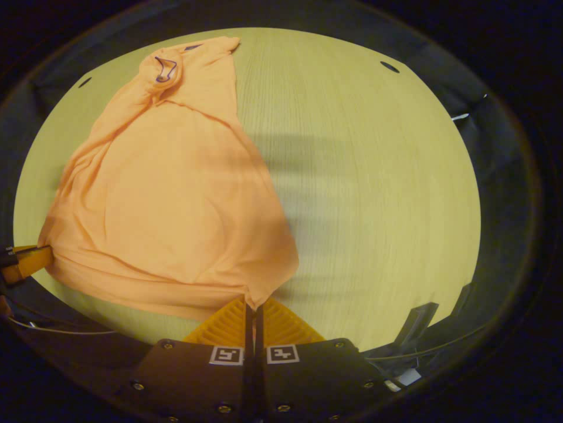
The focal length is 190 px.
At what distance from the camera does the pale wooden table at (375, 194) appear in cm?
17.0
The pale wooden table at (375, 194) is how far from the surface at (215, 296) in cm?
18.1
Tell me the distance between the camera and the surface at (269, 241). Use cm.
15.0
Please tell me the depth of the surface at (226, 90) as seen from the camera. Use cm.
17.2
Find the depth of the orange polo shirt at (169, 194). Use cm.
14.3
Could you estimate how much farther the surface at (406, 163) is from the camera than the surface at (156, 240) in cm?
4.6
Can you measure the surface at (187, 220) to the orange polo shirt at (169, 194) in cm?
3.3
